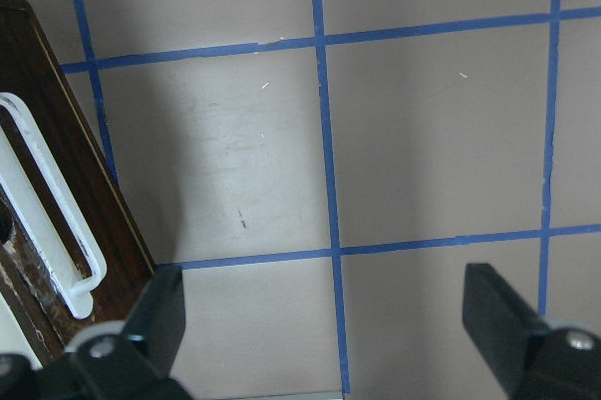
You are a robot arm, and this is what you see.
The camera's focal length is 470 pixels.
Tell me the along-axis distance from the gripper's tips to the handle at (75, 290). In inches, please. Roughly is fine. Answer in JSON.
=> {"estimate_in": 7}
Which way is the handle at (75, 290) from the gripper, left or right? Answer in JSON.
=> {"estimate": "left"}
